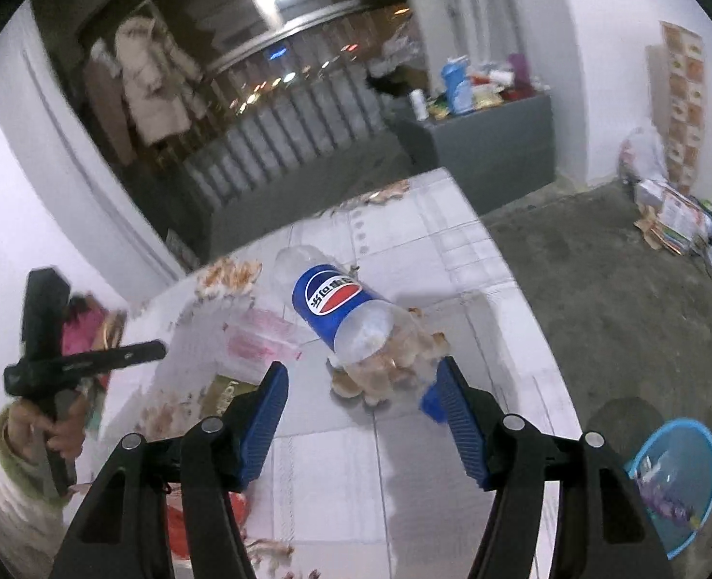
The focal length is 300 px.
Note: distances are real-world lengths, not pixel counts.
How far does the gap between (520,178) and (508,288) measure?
978 millimetres

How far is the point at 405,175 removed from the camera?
4.878 ft

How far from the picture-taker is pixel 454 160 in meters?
0.880

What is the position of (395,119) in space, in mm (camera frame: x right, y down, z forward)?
(151, -664, 1019)

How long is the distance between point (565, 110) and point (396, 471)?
130.4cm

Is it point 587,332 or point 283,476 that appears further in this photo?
point 587,332

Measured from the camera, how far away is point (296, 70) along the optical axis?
1.710 meters

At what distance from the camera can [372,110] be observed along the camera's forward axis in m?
1.996

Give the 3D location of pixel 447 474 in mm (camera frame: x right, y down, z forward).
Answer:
(65, 133, 176)

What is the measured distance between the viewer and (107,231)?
1.012 meters

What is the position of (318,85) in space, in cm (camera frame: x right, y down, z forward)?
(-28.2, -151.1, 181.9)

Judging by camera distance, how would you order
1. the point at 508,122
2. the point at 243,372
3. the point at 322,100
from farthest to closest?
1. the point at 322,100
2. the point at 508,122
3. the point at 243,372

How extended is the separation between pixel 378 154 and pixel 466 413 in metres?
1.964

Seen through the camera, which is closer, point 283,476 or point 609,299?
point 283,476

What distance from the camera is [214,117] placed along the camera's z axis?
181.1 cm

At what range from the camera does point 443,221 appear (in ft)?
1.164

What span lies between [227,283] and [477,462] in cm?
45.8

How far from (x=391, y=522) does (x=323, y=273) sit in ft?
0.714

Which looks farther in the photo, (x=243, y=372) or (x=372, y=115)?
(x=372, y=115)

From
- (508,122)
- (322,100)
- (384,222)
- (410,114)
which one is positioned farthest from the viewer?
(322,100)

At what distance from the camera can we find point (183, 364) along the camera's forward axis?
1.214ft

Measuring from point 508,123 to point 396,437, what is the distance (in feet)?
3.436

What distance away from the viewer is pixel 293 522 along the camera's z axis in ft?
0.606
